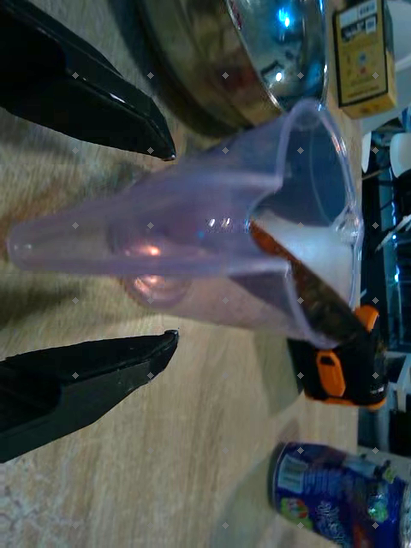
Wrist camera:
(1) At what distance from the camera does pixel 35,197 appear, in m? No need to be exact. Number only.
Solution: 0.14
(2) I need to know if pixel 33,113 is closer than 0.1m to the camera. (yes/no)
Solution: yes
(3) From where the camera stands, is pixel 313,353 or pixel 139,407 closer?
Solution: pixel 139,407
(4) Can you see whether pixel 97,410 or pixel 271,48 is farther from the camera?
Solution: pixel 271,48
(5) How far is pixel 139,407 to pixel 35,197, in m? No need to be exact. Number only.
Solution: 0.11
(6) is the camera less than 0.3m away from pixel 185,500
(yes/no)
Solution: yes
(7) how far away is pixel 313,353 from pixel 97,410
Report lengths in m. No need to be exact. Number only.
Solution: 0.27
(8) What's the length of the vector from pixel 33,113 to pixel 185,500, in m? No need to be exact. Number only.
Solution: 0.22
